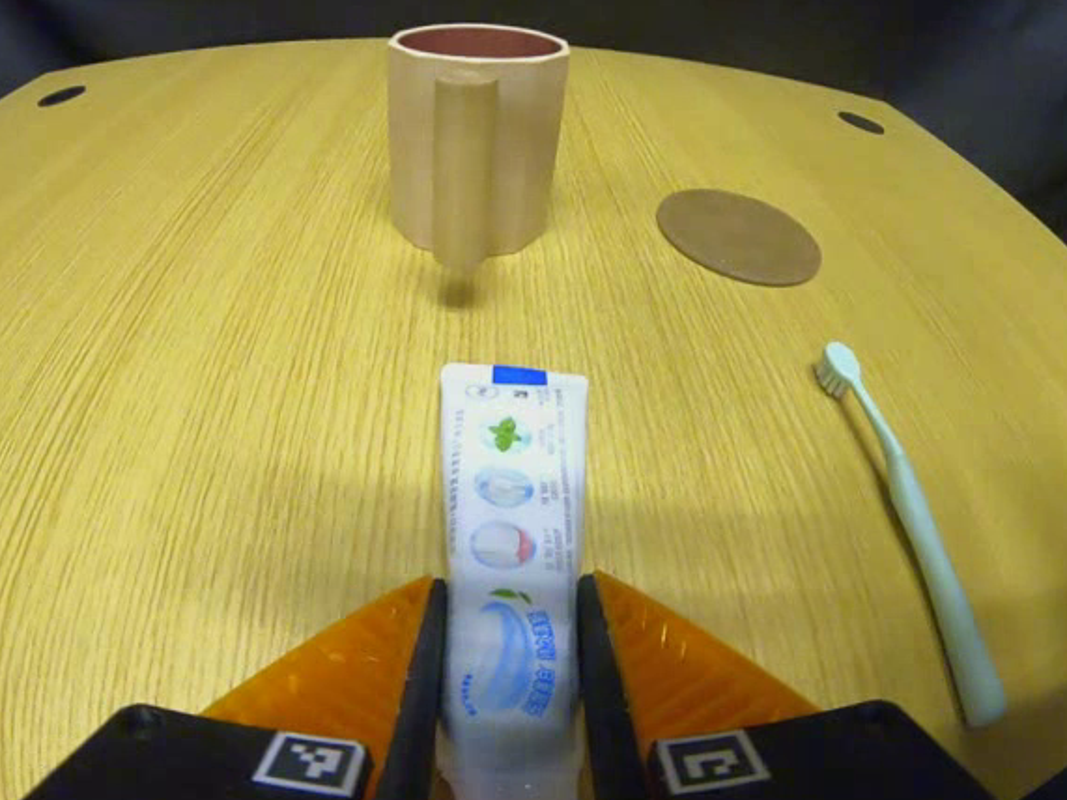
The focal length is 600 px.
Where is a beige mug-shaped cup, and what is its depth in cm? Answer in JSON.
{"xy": [479, 219], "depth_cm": 20.9}
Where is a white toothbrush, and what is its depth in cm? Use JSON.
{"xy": [836, 369], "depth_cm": 20.2}
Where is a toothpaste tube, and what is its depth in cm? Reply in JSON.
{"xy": [512, 406], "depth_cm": 14.9}
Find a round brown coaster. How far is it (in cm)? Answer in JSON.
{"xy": [737, 234], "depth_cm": 28.5}
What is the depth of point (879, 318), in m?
0.247
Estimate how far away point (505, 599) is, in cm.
12.4
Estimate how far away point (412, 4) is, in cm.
50.6
